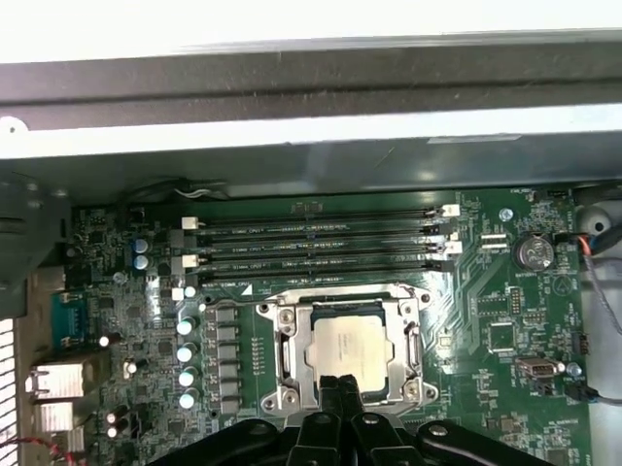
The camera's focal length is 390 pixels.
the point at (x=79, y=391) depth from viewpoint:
7.5 inches.
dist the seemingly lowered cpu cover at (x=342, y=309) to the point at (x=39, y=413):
6.4 inches.
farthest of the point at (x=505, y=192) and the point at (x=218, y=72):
The point at (x=505, y=192).
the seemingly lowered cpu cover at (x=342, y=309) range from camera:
8.6 inches.
